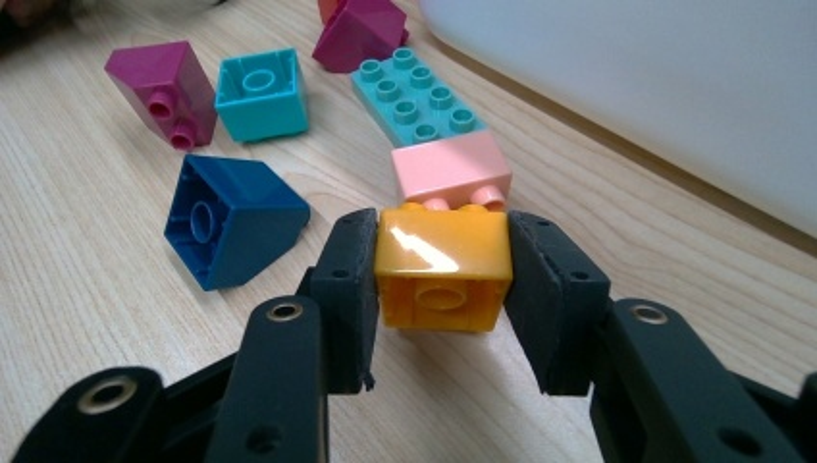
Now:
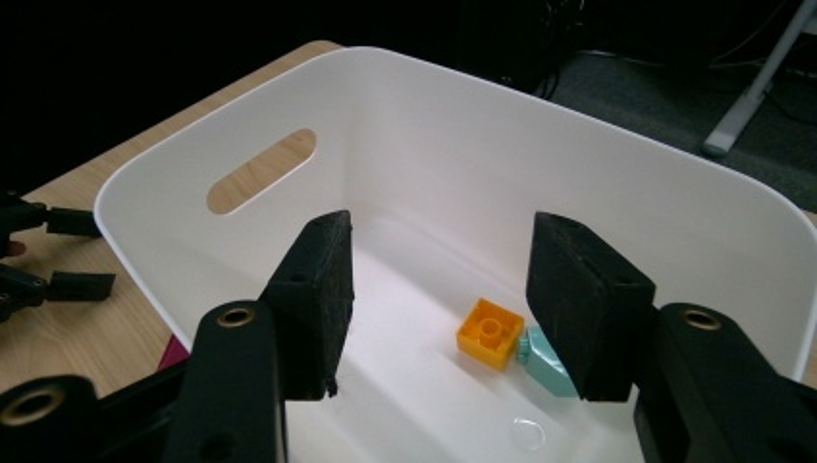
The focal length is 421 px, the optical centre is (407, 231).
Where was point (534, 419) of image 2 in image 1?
out of view
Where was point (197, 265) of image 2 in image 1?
out of view
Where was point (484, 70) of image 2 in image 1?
out of view
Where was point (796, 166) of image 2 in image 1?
out of view
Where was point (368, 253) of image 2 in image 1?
out of view
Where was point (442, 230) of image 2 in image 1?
out of view
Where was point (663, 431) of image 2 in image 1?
on the gripper
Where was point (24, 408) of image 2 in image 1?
on the gripper
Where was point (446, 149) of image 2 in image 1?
out of view
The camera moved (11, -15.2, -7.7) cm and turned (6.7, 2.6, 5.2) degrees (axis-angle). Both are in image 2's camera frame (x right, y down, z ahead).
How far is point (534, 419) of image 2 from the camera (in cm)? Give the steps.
Same point in image 1: out of view, so can't triangulate
Estimated depth ≈ 24.4 cm
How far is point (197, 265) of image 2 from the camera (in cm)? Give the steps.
Same point in image 1: out of view, so can't triangulate
Estimated depth ≈ 24.7 cm
